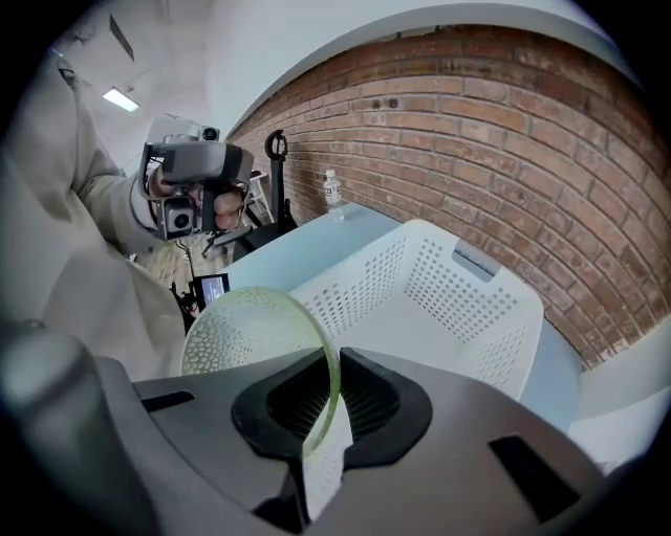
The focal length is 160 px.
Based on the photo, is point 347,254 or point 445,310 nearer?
point 445,310

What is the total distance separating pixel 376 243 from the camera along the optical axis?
0.231m

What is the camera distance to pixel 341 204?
2.053ft

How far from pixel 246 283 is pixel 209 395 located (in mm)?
520

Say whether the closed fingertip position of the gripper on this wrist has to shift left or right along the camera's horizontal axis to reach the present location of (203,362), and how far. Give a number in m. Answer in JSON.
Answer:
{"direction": "left", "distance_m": 0.117}

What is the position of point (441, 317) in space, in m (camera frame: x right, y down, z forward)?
(0.237, 0.110, 0.310)

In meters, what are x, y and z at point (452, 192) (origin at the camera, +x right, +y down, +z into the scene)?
(0.358, -0.238, 0.397)

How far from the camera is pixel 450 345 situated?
284mm

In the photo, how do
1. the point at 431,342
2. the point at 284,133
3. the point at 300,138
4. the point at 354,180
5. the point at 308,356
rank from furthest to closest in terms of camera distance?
the point at 284,133 > the point at 300,138 > the point at 354,180 > the point at 431,342 > the point at 308,356

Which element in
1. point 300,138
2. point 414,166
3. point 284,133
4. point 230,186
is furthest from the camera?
point 284,133

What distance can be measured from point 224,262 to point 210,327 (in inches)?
83.47

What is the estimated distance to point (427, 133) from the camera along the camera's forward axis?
34.8 centimetres

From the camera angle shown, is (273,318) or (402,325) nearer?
(273,318)

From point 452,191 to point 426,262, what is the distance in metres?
0.309

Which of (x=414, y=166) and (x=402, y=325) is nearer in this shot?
(x=402, y=325)

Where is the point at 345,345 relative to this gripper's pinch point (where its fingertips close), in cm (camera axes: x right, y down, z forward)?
(2.7, 11.3, 21.6)

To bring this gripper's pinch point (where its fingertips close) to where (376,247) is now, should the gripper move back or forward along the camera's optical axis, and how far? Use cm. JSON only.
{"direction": "forward", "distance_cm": 12.8}

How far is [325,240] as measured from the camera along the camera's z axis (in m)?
0.601

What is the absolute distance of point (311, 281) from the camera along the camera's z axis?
19.9 centimetres

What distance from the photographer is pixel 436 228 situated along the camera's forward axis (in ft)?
0.792

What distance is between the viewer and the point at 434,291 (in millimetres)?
300

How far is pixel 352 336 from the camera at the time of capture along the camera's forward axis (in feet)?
1.094

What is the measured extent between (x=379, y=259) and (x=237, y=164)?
22.5 cm

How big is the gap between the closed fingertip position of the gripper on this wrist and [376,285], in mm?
216

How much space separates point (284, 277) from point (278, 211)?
57.0cm

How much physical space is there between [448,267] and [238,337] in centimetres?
32.1

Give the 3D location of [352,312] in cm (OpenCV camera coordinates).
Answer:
(3.3, 8.7, 30.8)
